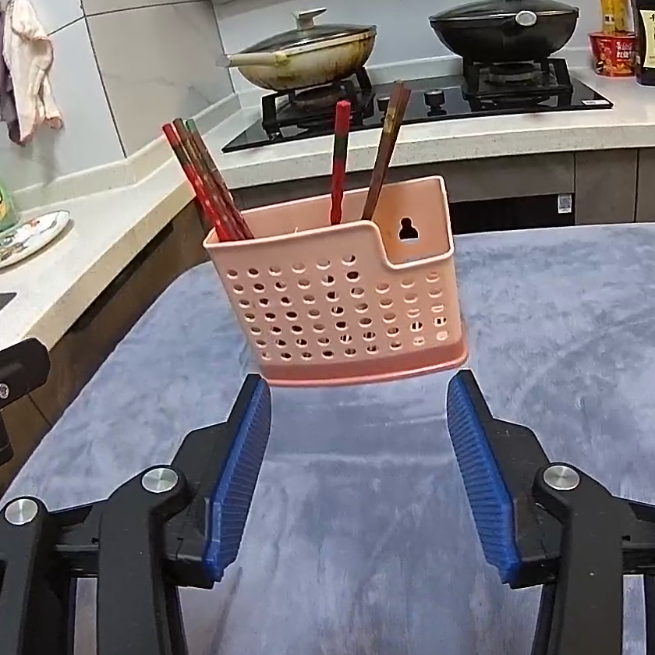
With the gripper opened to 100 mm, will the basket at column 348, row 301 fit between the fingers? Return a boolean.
false

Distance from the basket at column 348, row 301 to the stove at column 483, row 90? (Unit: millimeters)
~738 mm

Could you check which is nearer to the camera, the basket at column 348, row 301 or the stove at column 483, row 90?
Looks like the basket.

